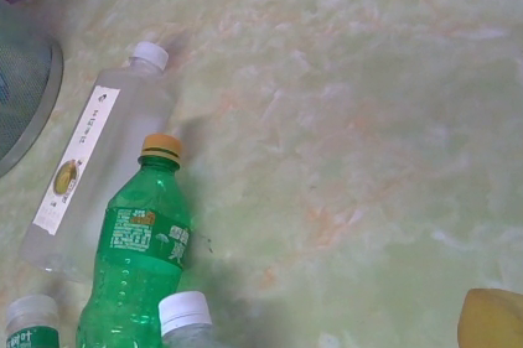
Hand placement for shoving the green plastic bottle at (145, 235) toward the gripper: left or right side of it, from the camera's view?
Left

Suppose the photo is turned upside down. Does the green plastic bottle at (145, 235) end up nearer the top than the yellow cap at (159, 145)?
Yes

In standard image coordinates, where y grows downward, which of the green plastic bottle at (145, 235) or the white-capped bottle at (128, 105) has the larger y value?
The green plastic bottle

